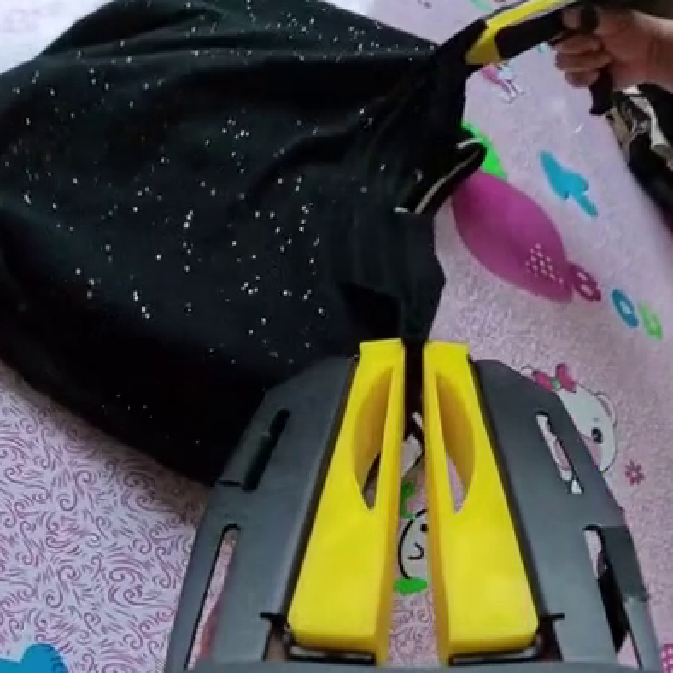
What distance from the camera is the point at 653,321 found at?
1.400 feet

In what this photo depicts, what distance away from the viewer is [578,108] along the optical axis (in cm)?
59.8

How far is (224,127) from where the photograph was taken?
24.9cm

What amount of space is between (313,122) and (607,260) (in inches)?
12.94

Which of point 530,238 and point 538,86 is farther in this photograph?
point 538,86

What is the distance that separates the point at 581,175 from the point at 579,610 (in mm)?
552

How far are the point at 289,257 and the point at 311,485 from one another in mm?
169

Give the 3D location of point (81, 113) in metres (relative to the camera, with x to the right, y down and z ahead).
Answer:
(-0.133, -0.110, 0.214)

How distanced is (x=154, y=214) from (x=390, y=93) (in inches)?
7.22

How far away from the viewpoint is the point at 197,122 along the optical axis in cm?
24.2

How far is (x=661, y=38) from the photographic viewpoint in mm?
273

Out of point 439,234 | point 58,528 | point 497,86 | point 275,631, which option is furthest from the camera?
point 497,86

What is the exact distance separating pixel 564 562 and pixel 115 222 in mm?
213

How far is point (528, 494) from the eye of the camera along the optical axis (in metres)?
0.076

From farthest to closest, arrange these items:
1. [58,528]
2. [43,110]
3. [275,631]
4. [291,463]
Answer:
[43,110] > [58,528] > [291,463] > [275,631]

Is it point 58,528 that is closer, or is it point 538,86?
point 58,528

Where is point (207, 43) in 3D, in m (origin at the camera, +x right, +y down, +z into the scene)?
(-0.086, -0.177, 0.263)

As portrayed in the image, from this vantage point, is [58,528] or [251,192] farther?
[251,192]

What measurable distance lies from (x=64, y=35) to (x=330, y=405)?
282 mm

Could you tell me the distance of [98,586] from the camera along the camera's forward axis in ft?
0.511

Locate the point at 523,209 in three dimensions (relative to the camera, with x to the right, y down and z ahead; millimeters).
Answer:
(161, -114, 391)

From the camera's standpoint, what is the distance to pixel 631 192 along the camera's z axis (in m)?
0.559

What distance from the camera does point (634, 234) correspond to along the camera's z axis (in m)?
0.500
